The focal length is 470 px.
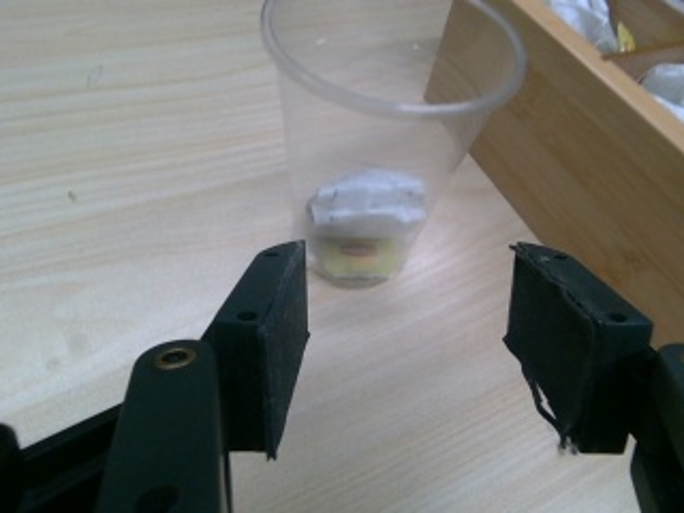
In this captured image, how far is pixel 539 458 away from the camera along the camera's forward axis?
0.15 metres

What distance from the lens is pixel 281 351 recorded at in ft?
0.27

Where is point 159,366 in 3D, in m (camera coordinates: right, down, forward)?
(-0.026, 0.016, 0.069)

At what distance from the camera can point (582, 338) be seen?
7.5 cm

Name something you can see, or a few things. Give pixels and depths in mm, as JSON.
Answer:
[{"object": "cup", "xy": [390, 129], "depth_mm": 108}, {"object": "tea bag", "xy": [368, 201], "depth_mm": 136}, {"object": "box wall", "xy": [646, 182], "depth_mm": 154}]

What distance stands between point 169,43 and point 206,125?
7.2cm

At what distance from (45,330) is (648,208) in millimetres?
214

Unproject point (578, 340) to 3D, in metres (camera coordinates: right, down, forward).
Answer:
(0.040, 0.014, 0.076)

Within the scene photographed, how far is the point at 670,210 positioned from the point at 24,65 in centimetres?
29.7

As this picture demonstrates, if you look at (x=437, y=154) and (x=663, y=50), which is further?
(x=663, y=50)

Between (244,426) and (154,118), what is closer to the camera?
(244,426)

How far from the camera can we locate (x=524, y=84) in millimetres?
192

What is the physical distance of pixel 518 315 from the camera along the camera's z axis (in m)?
0.10

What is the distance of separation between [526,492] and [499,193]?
13.5 centimetres

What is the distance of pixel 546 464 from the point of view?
154 millimetres

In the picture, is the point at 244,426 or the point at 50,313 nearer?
the point at 244,426

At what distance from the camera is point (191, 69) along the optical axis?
25.5 cm

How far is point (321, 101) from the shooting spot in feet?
0.36
